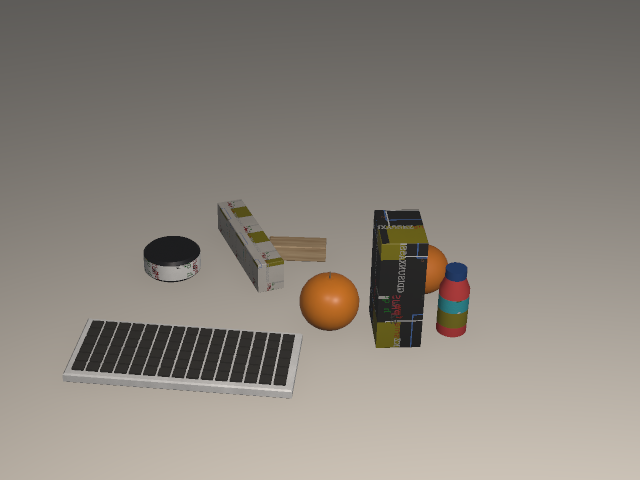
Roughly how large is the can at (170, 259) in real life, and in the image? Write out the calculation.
Actual span ≈ 8.3 cm
Edges: (144, 259), (200, 259)
Span in the image = 200 − 144 = 56 px
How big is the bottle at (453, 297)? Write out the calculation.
Actual span ≈ 10.8 cm
Edges: (449, 336), (457, 262)
Span in the image = √((457 − 449)² + (336 − 262)²) = 74 px
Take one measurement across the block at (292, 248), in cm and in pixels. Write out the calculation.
Actual span ≈ 7.6 cm
Edges: (275, 248), (325, 249)
Span in the image = √((325 − 275)² + (249 − 248)²) = 50 px
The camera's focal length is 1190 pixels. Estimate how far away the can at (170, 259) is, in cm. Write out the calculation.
Distance = focal length × actual span / span in the image = 1190 × 8.3 / 56 = 176.4 cm
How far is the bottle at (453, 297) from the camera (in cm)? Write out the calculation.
Distance = focal length × actual span / span in the image = 1190 × 10.8 / 74 = 173.7 cm
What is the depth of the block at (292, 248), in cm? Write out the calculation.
Distance = focal length × actual span / span in the image = 1190 × 7.6 / 50 = 180.9 cm
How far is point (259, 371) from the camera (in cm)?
157.0
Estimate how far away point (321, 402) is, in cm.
153.9
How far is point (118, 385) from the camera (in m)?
1.558
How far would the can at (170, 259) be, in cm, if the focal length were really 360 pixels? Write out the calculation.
Distance = focal length × actual span / span in the image = 360 × 8.3 / 56 = 53.4 cm
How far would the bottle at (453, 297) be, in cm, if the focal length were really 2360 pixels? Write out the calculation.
Distance = focal length × actual span / span in the image = 2360 × 10.8 / 74 = 344.4 cm
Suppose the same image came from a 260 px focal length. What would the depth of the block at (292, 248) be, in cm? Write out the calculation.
Distance = focal length × actual span / span in the image = 260 × 7.6 / 50 = 39.5 cm
